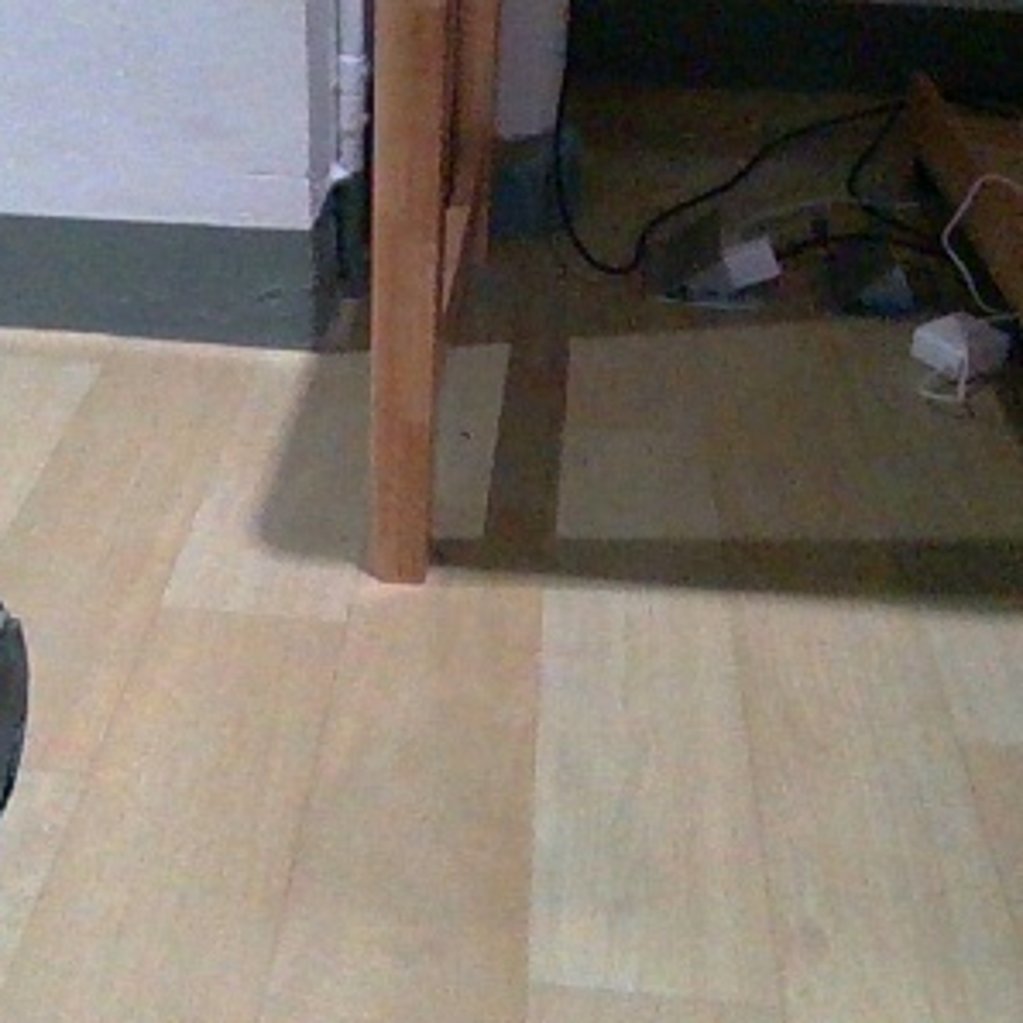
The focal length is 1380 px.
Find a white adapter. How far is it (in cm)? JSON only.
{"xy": [962, 348], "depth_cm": 110.8}
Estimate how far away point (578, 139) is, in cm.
140.8
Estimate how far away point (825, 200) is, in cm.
140.1
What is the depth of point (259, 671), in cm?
82.0
